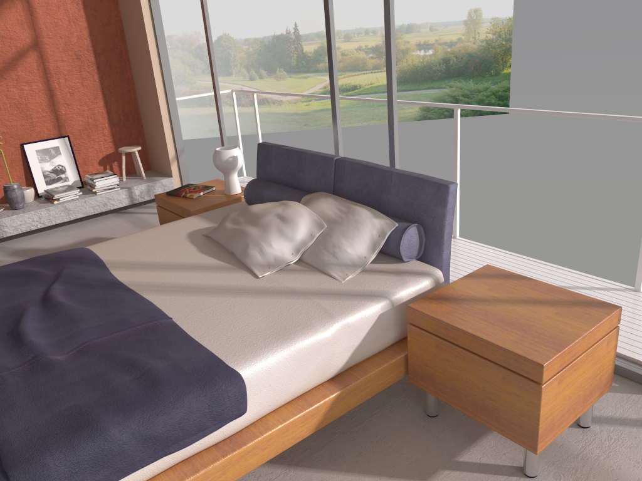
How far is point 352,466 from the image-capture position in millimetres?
2274

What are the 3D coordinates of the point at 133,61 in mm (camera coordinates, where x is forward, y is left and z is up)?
(5926, 1995, 1914)

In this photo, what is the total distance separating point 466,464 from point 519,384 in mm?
480

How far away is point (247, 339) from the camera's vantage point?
85.6 inches

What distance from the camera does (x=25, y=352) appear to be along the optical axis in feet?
6.98

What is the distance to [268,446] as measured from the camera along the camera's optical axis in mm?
2071

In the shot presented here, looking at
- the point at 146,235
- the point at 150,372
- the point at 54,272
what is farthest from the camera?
the point at 146,235

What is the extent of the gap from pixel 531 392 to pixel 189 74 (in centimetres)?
2205

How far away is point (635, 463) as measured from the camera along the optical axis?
2.17m

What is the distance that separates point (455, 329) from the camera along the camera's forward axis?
7.05 ft

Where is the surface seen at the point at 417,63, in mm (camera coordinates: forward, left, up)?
(21692, -3779, 6910)

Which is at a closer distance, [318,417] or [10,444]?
[10,444]

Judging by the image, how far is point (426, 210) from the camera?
9.00ft

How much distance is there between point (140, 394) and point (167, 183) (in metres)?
4.42

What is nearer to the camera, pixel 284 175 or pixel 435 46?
pixel 284 175

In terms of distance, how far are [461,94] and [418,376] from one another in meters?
21.3

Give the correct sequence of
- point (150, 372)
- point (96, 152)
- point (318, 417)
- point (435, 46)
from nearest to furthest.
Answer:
point (150, 372) → point (318, 417) → point (96, 152) → point (435, 46)

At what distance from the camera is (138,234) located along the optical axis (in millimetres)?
3449

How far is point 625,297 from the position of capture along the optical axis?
3.22 meters

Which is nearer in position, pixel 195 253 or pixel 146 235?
pixel 195 253

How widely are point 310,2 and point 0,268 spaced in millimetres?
20141

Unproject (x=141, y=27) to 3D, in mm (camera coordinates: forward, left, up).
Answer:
(5531, 1787, 2124)

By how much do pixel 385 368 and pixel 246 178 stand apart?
446 cm
